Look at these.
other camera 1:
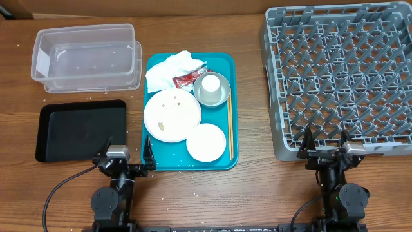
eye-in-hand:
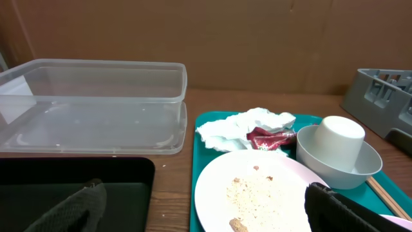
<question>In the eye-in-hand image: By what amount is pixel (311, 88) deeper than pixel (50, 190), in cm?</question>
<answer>35.3 cm</answer>
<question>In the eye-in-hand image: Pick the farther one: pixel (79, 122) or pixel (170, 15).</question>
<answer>Pixel (170, 15)</answer>
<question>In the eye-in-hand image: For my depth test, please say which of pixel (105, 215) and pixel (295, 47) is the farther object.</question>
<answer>Pixel (295, 47)</answer>
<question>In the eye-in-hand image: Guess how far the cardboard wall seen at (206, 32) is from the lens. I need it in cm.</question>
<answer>53.3 cm</answer>
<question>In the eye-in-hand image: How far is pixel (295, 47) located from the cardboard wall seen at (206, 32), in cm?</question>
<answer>24.5 cm</answer>
